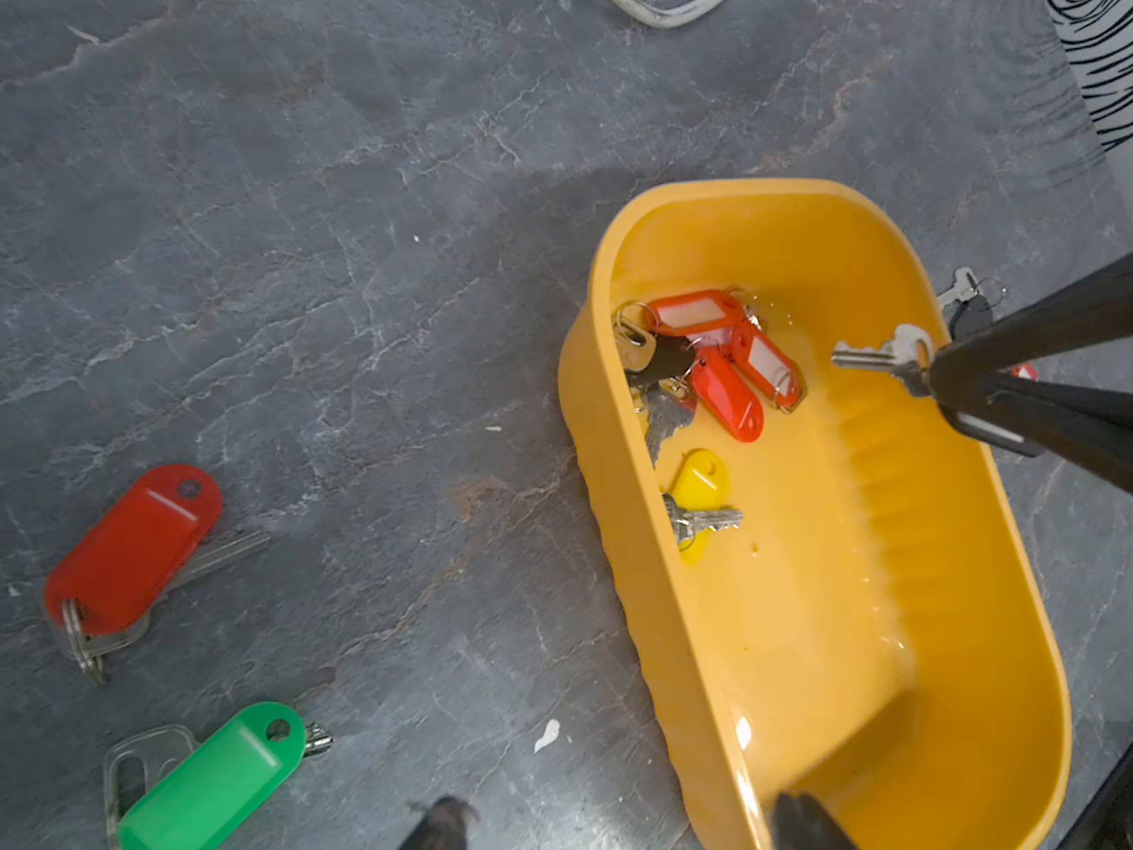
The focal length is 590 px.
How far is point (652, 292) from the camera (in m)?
0.247
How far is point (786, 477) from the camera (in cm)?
27.3
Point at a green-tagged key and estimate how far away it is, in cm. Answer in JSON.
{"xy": [182, 819], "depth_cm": 15.4}
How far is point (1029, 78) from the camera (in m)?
0.479
